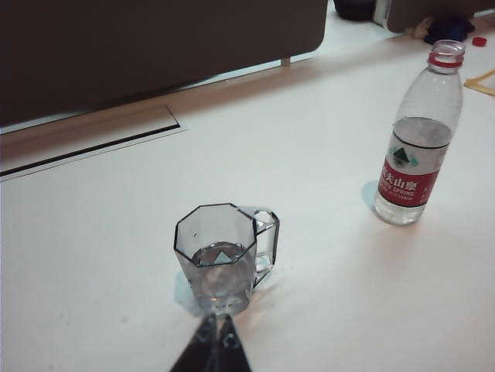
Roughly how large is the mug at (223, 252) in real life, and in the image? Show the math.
Real span ≈ 11.6 cm
Edges: (216, 313), (230, 203)
Span in the image = √((230 − 216)² + (313 − 203)²) = 111 px
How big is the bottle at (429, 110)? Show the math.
Real span ≈ 22.5 cm
Edges: (392, 223), (453, 41)
Span in the image = √((453 − 392)² + (223 − 41)²) = 192 px
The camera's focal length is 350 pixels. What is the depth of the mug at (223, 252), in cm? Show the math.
Depth = focal length × real span / span in the image = 350 × 11.6 / 111 = 36.6 cm
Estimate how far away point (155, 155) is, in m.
0.600
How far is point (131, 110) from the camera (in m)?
0.717
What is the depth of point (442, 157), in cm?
40.1
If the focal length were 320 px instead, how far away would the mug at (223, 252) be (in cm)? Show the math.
Depth = focal length × real span / span in the image = 320 × 11.6 / 111 = 33.4 cm
